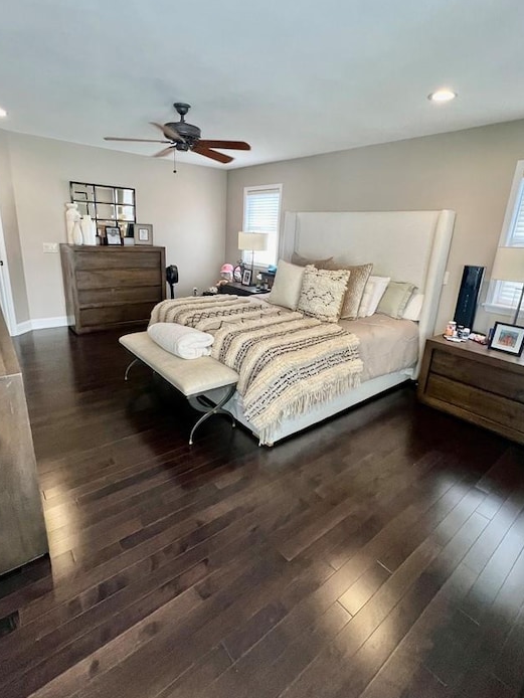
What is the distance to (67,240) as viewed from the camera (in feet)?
15.1

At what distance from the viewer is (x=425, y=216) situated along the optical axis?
10.9ft

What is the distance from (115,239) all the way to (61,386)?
8.06ft

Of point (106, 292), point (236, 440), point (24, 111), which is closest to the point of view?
point (236, 440)

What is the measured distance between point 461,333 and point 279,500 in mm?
2282

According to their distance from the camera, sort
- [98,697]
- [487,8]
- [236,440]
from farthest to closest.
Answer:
[236,440], [487,8], [98,697]

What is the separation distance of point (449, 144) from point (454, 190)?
1.43 feet

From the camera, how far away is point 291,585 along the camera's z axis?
5.06 ft

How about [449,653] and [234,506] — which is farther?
[234,506]

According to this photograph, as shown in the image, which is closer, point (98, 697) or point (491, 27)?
point (98, 697)

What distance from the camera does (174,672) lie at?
4.09ft

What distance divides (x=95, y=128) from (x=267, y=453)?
146 inches

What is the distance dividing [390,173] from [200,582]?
397cm

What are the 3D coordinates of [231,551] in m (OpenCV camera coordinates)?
(-0.14, 0.94, 1.68)

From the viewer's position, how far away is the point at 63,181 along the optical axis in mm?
4361

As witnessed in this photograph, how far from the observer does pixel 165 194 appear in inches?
206

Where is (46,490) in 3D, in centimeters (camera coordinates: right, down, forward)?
(-120, 78, 198)

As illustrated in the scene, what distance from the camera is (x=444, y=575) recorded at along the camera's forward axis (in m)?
1.63

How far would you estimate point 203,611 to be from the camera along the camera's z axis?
1432 millimetres

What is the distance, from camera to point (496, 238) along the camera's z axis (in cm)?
299

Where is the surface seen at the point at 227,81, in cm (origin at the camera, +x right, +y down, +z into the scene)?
(-23, -183, 226)

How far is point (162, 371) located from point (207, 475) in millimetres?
811

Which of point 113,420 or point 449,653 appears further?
point 113,420
